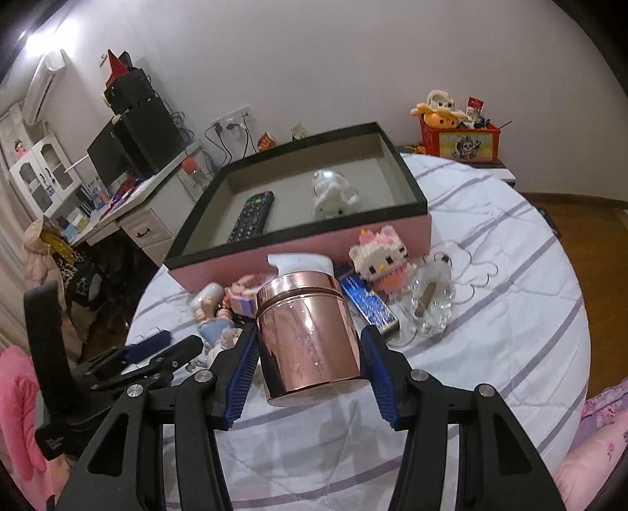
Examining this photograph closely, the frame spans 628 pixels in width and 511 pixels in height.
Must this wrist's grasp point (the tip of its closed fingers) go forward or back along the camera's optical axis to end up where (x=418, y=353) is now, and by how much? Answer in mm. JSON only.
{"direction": "forward", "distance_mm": 25}

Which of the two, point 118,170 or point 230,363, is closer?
point 230,363

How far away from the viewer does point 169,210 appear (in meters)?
0.951

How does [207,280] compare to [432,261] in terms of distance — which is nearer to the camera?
[432,261]

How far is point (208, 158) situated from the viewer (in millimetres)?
1188

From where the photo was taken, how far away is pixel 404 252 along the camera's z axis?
174 mm

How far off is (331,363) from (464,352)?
0.120 meters

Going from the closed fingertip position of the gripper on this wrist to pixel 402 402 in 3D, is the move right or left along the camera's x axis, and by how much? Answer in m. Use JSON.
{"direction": "right", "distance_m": 0.028}

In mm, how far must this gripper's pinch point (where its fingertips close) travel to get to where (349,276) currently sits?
89

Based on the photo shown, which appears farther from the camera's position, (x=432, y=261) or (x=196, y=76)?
(x=196, y=76)

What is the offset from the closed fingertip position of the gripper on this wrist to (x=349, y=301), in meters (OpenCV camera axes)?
(0.032, -0.009, 0.071)

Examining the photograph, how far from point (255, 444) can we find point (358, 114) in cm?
119.1

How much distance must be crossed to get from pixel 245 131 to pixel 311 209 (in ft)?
3.394

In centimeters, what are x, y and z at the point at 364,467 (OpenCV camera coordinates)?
(3.5, 12.6, 11.3)

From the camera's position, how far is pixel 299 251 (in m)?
0.213

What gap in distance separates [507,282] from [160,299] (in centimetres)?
40.2

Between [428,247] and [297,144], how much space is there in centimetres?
27.1

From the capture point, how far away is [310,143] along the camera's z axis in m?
0.353

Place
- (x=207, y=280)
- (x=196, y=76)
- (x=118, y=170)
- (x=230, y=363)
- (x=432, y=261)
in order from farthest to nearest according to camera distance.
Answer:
(x=118, y=170) > (x=196, y=76) > (x=207, y=280) > (x=432, y=261) > (x=230, y=363)

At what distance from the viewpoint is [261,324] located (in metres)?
0.104

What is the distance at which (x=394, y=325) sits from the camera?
16.5 centimetres

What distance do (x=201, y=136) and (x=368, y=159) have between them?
117.6cm

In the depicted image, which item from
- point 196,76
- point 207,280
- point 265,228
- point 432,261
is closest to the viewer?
point 432,261

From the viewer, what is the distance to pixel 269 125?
103.9cm

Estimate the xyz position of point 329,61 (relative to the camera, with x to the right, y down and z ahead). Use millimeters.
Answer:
(87, -894, 757)

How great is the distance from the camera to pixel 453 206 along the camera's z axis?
0.757 feet

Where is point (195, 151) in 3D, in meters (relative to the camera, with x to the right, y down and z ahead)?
(-0.627, -0.644, 1.106)
